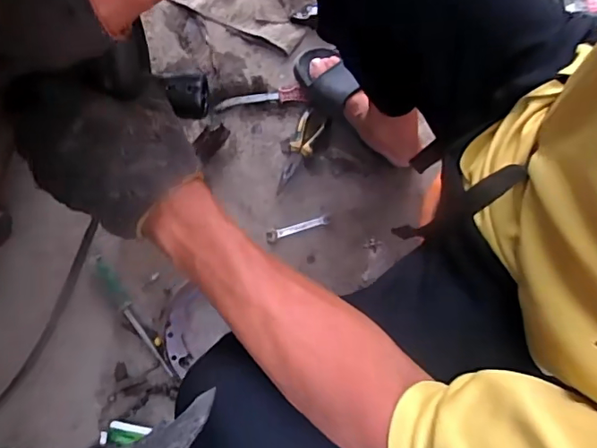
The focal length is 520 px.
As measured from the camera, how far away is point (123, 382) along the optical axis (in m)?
0.844

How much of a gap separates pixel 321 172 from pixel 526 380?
2.117 ft

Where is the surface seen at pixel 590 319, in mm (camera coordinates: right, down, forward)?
(176, 58, 324)

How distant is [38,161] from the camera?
38.6cm

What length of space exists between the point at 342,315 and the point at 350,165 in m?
0.566

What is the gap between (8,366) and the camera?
780 millimetres

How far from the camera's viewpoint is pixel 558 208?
379 millimetres

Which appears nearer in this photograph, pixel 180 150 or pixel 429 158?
pixel 180 150

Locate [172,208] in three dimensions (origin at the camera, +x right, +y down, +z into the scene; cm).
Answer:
(-9.9, -1.2, 40.2)

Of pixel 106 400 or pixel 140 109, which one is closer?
pixel 140 109

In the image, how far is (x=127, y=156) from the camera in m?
0.394

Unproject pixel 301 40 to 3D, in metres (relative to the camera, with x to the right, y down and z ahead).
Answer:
(0.004, -0.343, 0.974)

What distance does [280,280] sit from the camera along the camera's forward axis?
0.391 meters

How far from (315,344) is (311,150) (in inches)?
23.76

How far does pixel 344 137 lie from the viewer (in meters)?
0.932

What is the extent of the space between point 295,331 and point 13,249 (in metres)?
0.665

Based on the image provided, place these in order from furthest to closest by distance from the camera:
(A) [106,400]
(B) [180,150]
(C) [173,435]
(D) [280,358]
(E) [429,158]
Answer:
(A) [106,400] → (E) [429,158] → (B) [180,150] → (D) [280,358] → (C) [173,435]

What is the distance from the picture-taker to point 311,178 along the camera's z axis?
3.036ft

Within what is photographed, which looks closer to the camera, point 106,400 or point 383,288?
point 383,288

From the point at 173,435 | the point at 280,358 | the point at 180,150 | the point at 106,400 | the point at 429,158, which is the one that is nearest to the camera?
the point at 173,435

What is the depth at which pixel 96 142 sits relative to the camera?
1.267 ft

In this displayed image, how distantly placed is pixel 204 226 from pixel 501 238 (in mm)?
286

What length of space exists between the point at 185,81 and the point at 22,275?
529mm
